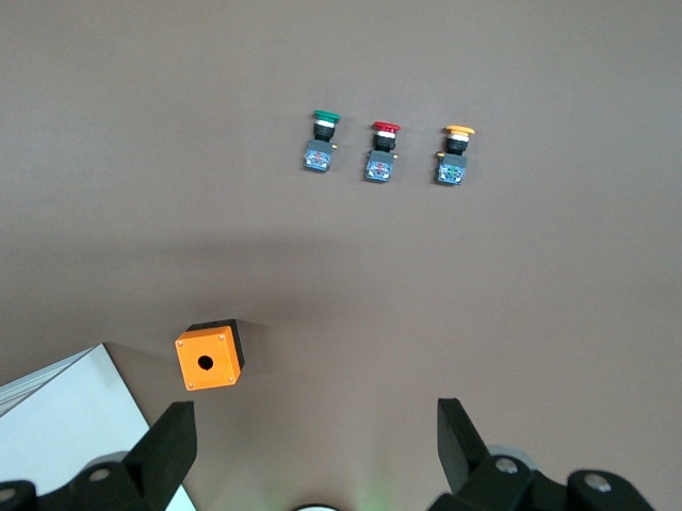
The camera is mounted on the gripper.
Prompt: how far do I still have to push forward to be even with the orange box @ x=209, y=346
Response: Close to 400 mm.

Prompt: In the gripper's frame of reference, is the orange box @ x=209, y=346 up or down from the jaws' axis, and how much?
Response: Go 112 mm down.

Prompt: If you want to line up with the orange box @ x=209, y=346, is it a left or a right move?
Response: The answer is left.

